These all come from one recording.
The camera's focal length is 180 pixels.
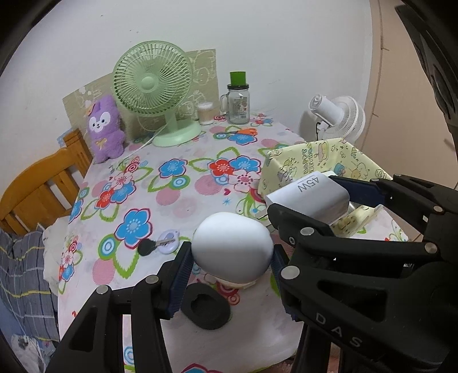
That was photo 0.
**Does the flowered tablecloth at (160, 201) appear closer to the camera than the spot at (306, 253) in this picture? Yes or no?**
No.

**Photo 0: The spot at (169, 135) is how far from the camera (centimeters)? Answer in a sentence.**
The depth of the spot at (169, 135) is 50.2 centimetres.

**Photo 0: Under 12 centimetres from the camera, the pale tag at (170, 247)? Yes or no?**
No.

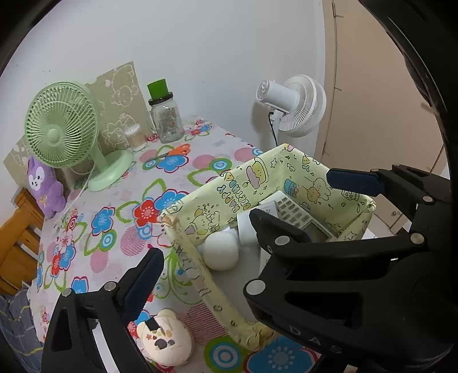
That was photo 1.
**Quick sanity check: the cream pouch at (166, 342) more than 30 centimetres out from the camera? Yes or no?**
No.

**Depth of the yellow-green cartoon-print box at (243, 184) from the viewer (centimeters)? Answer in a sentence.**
Seen from the camera, the yellow-green cartoon-print box at (243, 184) lies at a depth of 22.2 centimetres.

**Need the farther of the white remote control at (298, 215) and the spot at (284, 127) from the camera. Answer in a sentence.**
In terms of distance to the camera, between the white remote control at (298, 215) and the spot at (284, 127) the larger belongs to the spot at (284, 127).

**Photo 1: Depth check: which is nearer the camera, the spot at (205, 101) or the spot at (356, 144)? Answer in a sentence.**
Out of the spot at (205, 101) and the spot at (356, 144), closest to the camera is the spot at (205, 101).

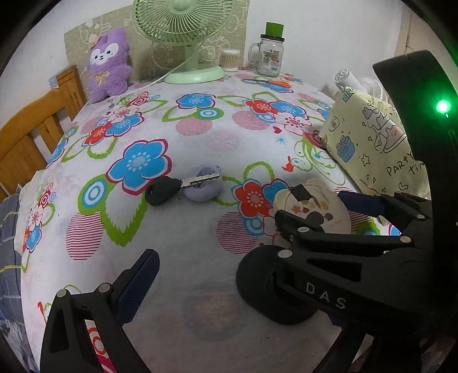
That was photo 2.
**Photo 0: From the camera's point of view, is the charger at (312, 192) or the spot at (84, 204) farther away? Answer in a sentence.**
Between the spot at (84, 204) and the charger at (312, 192), the object deeper in the scene is the spot at (84, 204).

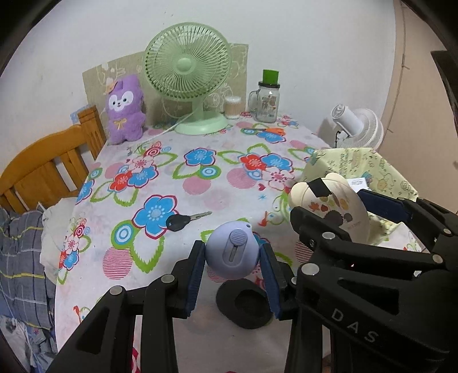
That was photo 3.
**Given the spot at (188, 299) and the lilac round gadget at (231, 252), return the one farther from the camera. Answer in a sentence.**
In terms of distance to the camera, between the spot at (188, 299) and the lilac round gadget at (231, 252) the larger belongs to the lilac round gadget at (231, 252).

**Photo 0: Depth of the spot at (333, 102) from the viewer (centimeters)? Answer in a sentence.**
The picture puts the spot at (333, 102) at a depth of 61.6 centimetres.

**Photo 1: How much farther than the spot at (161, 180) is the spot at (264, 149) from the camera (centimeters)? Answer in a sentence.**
The depth of the spot at (264, 149) minus the depth of the spot at (161, 180) comes out to 58.6 centimetres.

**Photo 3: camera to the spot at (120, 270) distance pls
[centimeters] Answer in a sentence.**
Looking through the camera, the spot at (120, 270) is about 20.2 centimetres away.

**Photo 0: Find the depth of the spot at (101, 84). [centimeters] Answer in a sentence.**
In camera coordinates, the spot at (101, 84) has a depth of 38.2 centimetres.

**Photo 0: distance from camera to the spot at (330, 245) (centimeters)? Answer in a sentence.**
As far as I can tell, the spot at (330, 245) is 6.4 centimetres from the camera.

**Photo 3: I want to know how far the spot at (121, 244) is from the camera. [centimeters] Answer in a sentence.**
The estimated depth of the spot at (121, 244) from the camera is 23.4 centimetres.

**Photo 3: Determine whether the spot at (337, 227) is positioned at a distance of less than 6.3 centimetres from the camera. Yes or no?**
No.

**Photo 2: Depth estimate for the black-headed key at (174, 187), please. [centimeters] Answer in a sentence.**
The scene depth at the black-headed key at (174, 187) is 15.6 centimetres.

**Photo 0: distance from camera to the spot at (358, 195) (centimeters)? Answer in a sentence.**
From the lens, the spot at (358, 195) is about 11.1 centimetres away.

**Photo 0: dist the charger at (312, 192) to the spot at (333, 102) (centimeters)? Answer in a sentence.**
The straight-line distance between the charger at (312, 192) and the spot at (333, 102) is 77.5 centimetres.

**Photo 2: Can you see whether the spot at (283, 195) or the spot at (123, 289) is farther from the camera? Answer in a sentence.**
Of the spot at (283, 195) and the spot at (123, 289), the one sitting further away is the spot at (283, 195).

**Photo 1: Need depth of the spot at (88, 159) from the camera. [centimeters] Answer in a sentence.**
The distance from the camera to the spot at (88, 159) is 44.7 centimetres.

